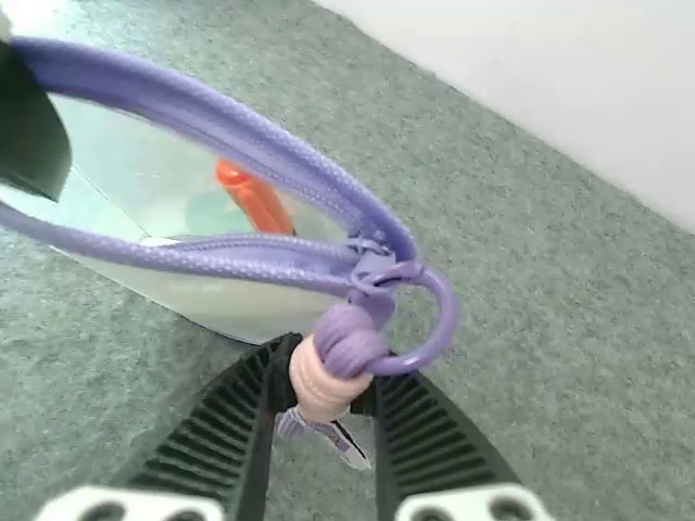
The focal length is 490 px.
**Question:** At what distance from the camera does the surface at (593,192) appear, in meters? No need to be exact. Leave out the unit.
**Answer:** 0.43

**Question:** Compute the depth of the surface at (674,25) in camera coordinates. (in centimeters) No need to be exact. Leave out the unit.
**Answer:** 35

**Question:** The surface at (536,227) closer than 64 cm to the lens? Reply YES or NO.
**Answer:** YES

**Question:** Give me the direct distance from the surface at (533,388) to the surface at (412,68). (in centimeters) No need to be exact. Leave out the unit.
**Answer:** 32

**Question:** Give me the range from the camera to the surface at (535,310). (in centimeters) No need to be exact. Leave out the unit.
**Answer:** 35

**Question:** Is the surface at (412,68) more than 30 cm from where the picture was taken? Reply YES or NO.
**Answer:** YES

